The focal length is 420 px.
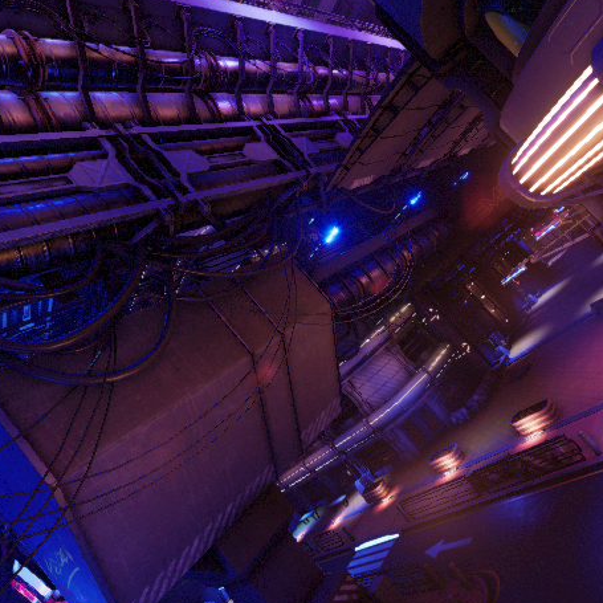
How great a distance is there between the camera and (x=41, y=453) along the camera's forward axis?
8.79 metres

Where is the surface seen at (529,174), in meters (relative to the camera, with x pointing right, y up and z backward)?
(2.81, 1.55, -5.10)

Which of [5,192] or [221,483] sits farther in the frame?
[221,483]

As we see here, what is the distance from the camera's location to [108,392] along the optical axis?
33.2 feet

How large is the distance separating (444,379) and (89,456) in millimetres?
29056

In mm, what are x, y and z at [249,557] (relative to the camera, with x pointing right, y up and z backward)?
(-1514, -7712, -12482)

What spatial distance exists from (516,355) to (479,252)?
8993 millimetres

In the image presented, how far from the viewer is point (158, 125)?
39.4 ft

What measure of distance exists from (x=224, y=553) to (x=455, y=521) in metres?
12.1

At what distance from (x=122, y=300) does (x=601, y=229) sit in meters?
8.77

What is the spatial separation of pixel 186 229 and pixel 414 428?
992 inches

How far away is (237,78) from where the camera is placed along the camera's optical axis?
13692 millimetres

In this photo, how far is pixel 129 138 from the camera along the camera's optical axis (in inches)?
412

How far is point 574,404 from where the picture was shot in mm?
19383

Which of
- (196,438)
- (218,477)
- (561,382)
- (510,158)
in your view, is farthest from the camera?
(561,382)

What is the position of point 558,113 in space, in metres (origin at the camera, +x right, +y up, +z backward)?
(2.61, 1.89, -4.22)

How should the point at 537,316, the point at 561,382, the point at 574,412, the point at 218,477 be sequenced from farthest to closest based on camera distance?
the point at 537,316 → the point at 561,382 → the point at 574,412 → the point at 218,477

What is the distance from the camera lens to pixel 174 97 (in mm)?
12676

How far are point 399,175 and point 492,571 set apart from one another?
666 inches

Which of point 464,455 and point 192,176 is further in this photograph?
point 464,455

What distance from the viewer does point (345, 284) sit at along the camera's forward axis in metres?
20.0

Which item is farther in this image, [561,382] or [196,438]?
[561,382]

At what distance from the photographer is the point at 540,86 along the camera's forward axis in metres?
4.95
